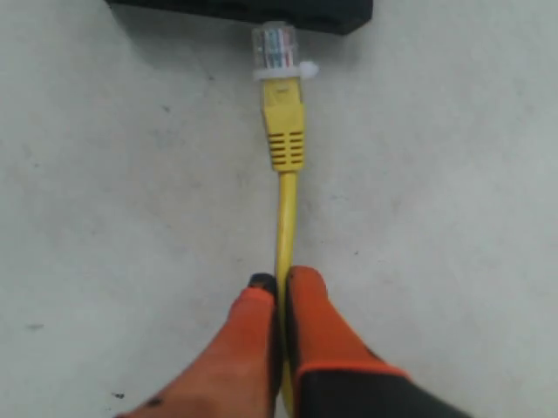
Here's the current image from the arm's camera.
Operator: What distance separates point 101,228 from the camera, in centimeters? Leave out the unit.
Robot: 14.8
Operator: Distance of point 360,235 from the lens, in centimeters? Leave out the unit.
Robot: 16.4
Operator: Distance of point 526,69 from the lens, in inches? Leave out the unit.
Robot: 6.6
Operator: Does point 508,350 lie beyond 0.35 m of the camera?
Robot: no
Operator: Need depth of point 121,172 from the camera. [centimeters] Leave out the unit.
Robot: 14.6
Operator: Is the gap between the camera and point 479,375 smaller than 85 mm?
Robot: no
